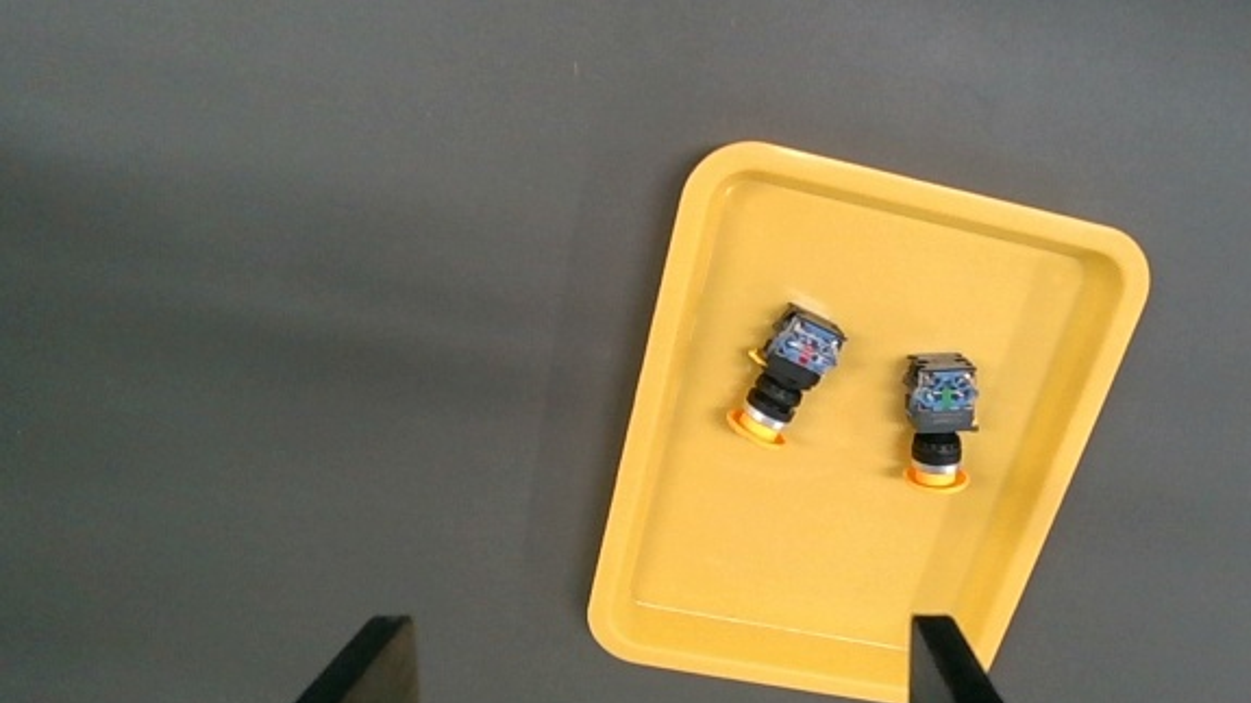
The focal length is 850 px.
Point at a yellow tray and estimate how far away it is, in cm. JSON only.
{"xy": [766, 564], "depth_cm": 54.8}
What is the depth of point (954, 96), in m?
0.45
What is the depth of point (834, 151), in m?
0.46
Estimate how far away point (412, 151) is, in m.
0.45
